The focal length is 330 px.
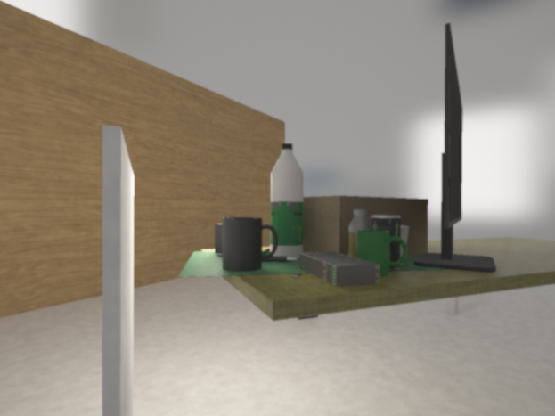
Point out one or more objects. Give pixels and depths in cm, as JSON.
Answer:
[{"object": "box", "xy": [339, 268], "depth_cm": 58.6}, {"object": "monitor", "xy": [447, 234], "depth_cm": 83.9}, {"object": "mug", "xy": [244, 244], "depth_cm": 71.7}, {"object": "bottle", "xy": [287, 204], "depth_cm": 86.1}]

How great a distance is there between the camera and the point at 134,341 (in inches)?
85.32

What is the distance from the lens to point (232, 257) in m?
0.719

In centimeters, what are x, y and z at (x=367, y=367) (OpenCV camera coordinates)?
(49.8, 88.4, 183.9)

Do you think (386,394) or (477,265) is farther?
(386,394)

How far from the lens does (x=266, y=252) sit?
1010mm

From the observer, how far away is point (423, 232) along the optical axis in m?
1.045

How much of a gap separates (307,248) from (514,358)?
1.846m

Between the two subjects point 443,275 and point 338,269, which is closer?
point 338,269

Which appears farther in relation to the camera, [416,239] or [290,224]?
[416,239]

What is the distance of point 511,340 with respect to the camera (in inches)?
87.87

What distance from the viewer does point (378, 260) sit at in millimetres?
670

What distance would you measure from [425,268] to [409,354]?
1508mm

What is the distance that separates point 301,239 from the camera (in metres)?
0.884

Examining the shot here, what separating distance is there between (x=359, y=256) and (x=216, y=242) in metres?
0.480

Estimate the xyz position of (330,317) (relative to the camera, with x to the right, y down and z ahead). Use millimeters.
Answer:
(423, 885, 2678)

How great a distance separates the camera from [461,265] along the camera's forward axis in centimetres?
76.3

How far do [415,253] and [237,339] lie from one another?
61.52 inches
